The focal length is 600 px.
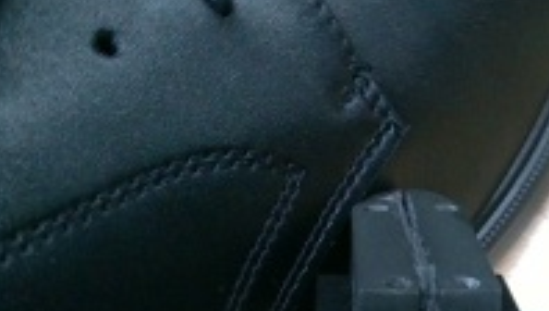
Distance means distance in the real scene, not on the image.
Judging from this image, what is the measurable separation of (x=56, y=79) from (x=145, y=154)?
14 mm

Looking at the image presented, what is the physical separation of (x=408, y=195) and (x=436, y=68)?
0.075 ft

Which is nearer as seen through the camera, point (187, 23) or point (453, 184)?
point (187, 23)

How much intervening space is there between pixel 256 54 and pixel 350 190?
2.6 cm

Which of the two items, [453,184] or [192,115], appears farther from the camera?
[453,184]

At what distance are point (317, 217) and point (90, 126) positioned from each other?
35 mm

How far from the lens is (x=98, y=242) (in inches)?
3.10

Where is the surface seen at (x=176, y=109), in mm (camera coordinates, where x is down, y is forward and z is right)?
(-6, 85, -13)

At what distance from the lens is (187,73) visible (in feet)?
0.284

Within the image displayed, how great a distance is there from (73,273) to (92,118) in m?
0.020

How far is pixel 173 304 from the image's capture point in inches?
3.30

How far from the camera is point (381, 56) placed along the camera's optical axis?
98mm

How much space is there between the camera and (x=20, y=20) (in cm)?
8.2

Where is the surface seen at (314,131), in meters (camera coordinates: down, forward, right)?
(-0.003, 0.093, 0.006)

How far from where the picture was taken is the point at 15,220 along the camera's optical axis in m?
0.075

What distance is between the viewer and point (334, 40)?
0.095 meters

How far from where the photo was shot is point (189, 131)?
0.085 meters

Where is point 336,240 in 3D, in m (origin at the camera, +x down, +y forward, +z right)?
(0.014, 0.096, 0.010)

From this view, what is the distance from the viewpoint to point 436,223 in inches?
3.59
